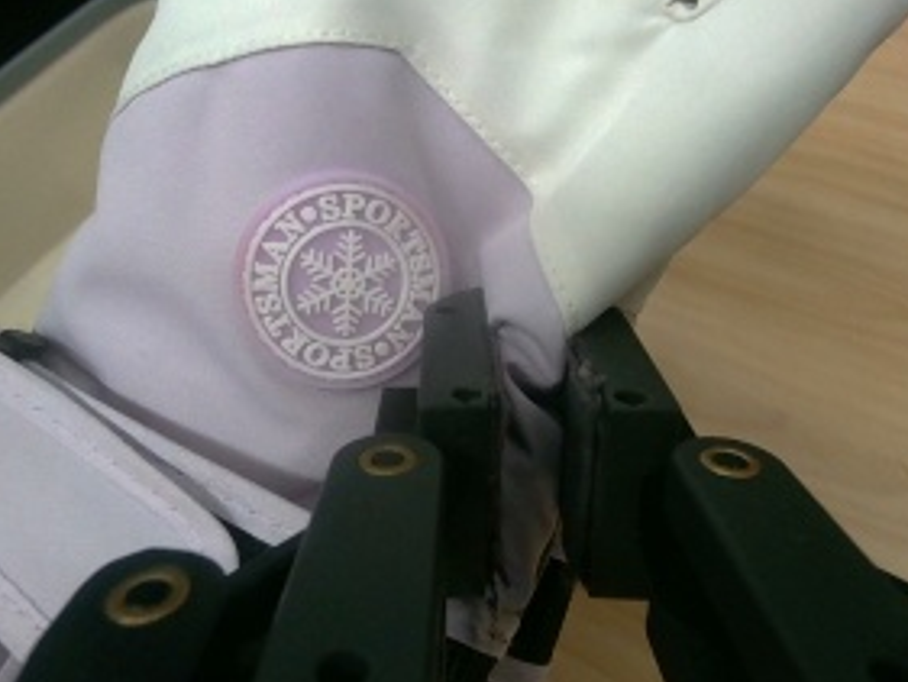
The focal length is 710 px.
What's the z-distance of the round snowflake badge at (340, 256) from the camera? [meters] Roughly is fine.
That's 0.10 meters.

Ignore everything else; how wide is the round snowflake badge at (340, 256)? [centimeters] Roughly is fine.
Around 3 centimeters across.

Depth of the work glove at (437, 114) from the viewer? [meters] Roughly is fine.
About 0.10 meters from the camera.

